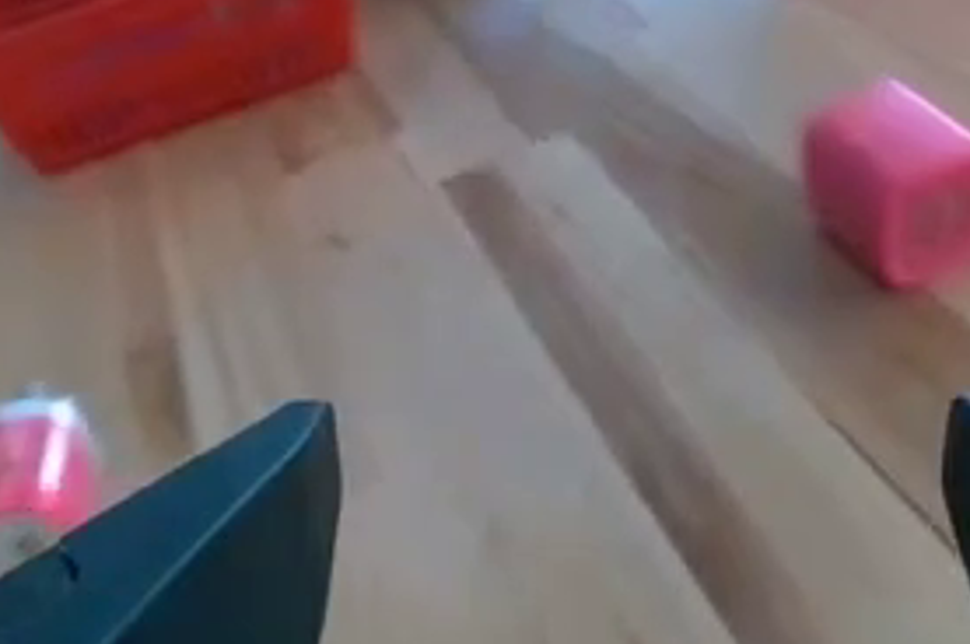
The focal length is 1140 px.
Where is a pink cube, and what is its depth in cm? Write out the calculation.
Pixel: (898, 173)
Opposite edges: (840, 245), (959, 126)
Span in pixels = √((959 - 840)² + (245 - 126)²) = 168 px
Real span ≈ 4.0 cm
Depth = focal length × real span / span in pixels = 1140 × 4.0 / 168 = 27.1 cm
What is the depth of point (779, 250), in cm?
29.7
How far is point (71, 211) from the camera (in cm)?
38.6
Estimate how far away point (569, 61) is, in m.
0.404
